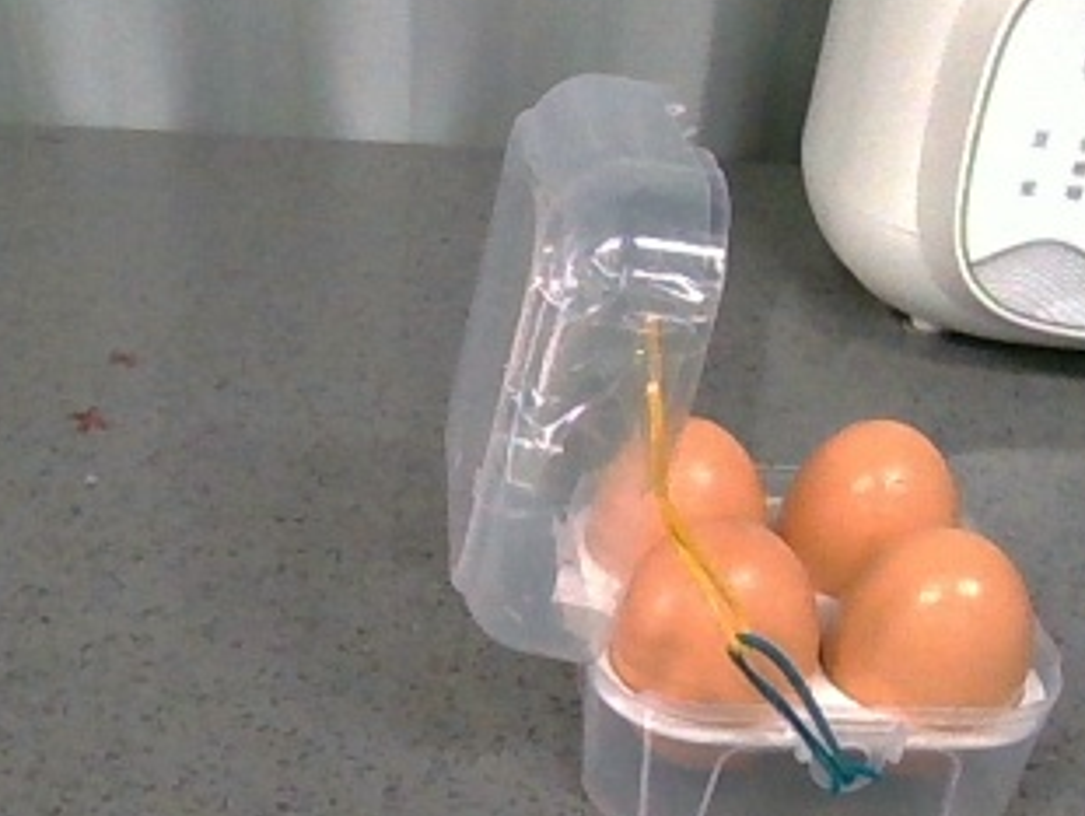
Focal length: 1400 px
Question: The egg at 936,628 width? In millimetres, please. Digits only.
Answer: 39

